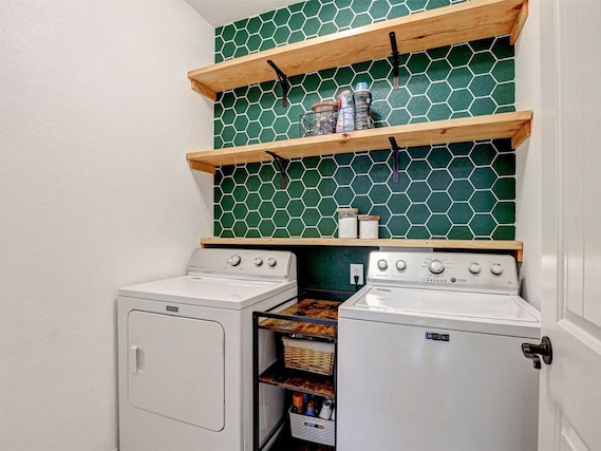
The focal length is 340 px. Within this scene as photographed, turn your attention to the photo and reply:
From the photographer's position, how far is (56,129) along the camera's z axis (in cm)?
139

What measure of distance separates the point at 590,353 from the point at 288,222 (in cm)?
168

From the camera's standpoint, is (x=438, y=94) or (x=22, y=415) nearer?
(x=22, y=415)

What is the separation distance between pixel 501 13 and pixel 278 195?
1.46 m

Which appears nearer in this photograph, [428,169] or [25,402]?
[25,402]

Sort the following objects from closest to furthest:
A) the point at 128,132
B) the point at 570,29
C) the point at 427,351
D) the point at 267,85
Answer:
1. the point at 570,29
2. the point at 427,351
3. the point at 128,132
4. the point at 267,85

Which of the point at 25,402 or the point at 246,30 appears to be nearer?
the point at 25,402

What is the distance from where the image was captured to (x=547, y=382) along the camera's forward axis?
0.83 meters

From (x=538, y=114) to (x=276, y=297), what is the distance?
4.46 feet

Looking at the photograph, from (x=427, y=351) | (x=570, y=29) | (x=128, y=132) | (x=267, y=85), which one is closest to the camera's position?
(x=570, y=29)

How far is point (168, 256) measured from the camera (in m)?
1.96

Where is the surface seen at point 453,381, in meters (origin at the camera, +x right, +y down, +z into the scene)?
(0.51, 0.52, 1.14)

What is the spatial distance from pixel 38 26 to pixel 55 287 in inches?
42.0

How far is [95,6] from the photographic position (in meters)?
1.54

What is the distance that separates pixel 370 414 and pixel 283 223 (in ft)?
4.07

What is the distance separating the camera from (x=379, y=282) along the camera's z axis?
1.70 metres

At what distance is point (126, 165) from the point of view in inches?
67.2

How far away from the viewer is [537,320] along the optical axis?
3.75 ft

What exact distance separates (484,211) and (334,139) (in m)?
0.85

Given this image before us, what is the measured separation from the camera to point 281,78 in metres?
2.09

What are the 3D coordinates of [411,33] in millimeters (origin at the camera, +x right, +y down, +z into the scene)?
(551, -960, 1702)

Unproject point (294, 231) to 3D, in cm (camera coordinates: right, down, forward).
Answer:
(-4, 4, 216)

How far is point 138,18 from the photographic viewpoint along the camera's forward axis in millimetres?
1770
